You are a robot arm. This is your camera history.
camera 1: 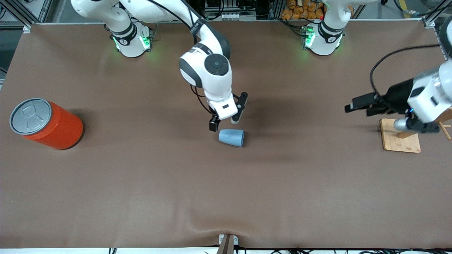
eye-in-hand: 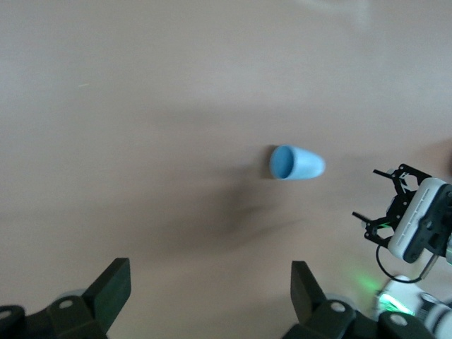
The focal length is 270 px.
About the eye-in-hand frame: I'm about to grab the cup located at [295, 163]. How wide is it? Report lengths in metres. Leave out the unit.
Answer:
0.07
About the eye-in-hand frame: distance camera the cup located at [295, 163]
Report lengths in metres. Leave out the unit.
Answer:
0.58
